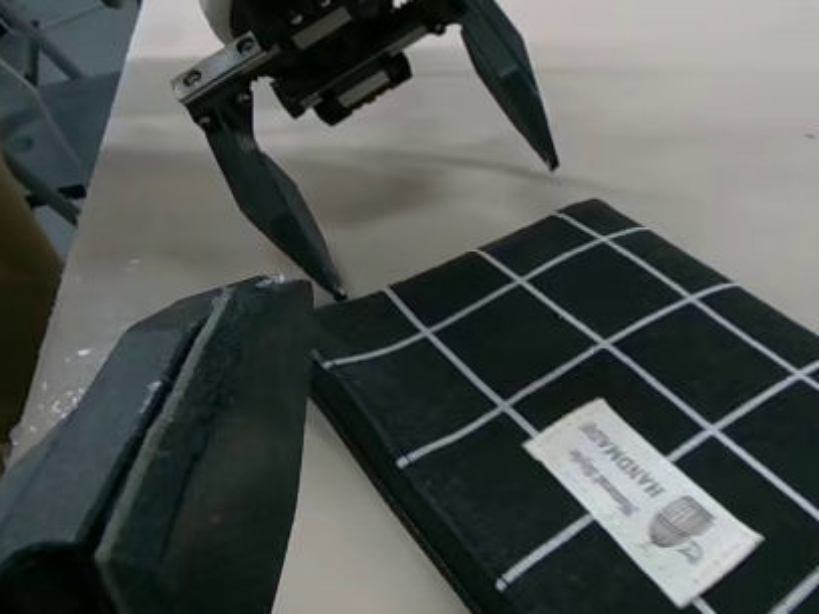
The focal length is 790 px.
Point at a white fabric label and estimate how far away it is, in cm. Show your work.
Pixel: (687, 542)
Opposite edges: (564, 416), (723, 576)
Size in pixels = sqrt((723 - 564)^2 + (576 - 416)^2) = 226 px
Physical size: about 5.3 cm
Depth = focal length * physical size / size in pixels = 790 * 5.3 / 226 = 18.5 cm
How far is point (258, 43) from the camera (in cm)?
24.6
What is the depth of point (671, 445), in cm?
19.3
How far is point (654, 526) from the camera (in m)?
0.17
